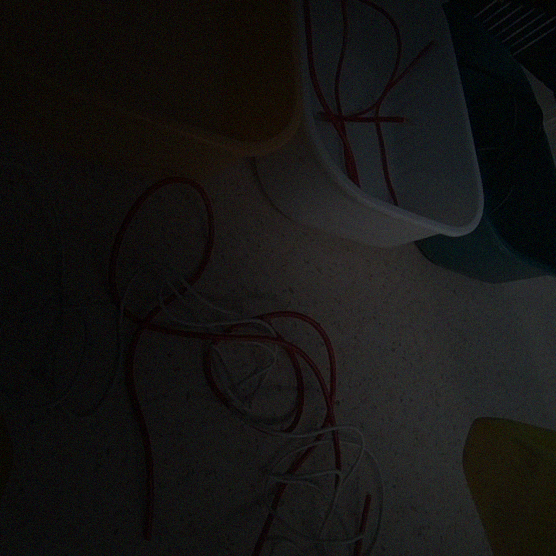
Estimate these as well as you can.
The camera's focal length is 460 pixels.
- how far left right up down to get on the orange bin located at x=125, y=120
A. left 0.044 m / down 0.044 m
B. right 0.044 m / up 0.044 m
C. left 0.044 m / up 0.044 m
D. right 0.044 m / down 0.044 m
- C
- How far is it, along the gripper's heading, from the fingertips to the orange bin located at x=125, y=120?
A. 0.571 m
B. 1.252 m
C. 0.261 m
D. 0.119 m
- D
